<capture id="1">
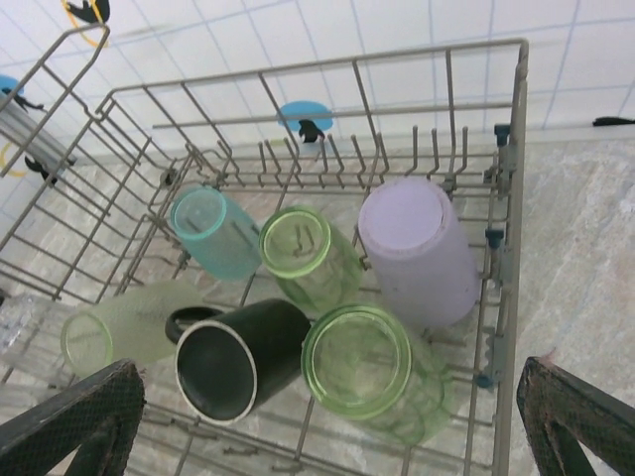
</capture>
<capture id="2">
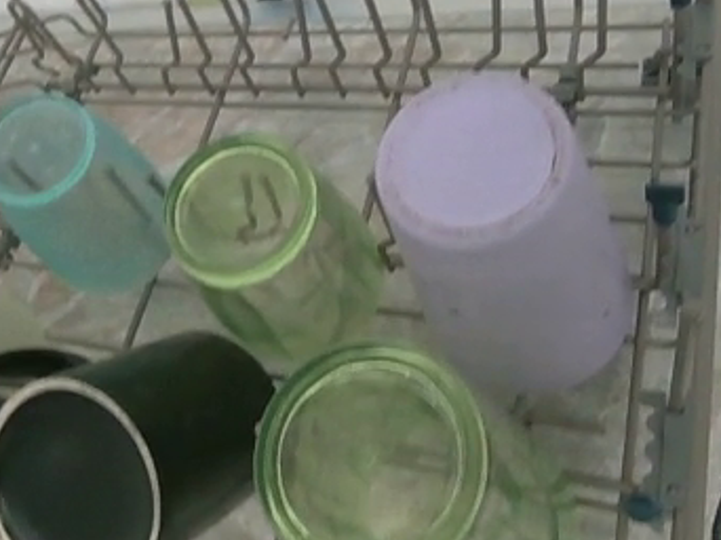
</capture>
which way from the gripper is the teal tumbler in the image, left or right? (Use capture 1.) left
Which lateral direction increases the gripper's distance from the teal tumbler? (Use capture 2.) right
